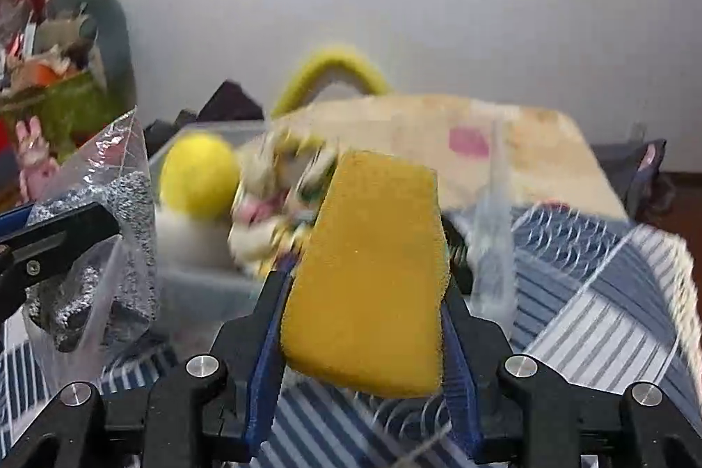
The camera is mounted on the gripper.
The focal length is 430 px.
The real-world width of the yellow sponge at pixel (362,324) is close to 4 cm.
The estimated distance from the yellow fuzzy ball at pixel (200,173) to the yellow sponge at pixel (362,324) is 16 cm.
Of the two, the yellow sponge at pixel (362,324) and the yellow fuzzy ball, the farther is the yellow fuzzy ball.
